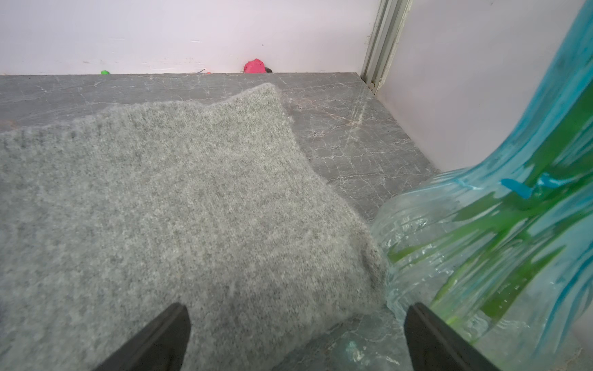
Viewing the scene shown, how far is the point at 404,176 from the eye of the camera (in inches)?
10.59

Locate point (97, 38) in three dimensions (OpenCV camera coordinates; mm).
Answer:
(-276, -190, 315)

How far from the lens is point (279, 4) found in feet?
1.083

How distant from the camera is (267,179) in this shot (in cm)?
19.7

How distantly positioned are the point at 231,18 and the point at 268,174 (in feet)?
0.841

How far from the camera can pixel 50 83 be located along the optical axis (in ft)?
1.021

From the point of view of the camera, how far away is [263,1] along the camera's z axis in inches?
12.83

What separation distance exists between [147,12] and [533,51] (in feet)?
1.492

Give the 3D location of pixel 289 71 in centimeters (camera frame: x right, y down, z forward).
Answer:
(-1.3, -18.0, 39.1)

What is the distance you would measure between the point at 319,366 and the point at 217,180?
13.5 centimetres

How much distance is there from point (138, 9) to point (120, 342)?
0.369 meters

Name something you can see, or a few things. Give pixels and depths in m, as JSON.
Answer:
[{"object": "grey scarf", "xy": [178, 207], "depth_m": 0.150}]

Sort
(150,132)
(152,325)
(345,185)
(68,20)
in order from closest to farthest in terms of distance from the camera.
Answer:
1. (152,325)
2. (150,132)
3. (345,185)
4. (68,20)

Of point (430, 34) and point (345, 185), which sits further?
point (430, 34)

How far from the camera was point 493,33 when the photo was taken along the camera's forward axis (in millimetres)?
274

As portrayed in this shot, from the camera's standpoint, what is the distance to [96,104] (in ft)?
0.961

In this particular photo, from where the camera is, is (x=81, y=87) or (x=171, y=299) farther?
(x=81, y=87)

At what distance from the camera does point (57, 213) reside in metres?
0.133
